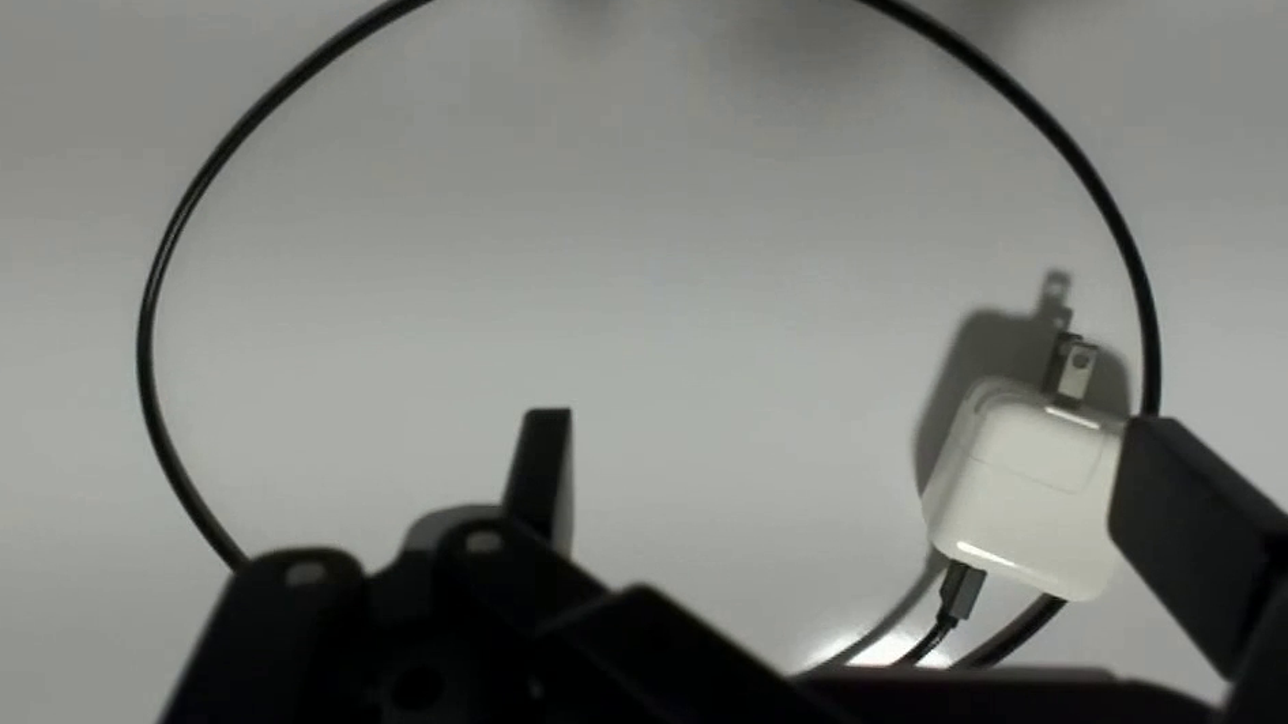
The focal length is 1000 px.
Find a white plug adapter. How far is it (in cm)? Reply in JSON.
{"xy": [1020, 487], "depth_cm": 24.6}
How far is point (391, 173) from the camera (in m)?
0.282
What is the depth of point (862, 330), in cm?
27.4
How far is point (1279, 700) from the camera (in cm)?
8.4
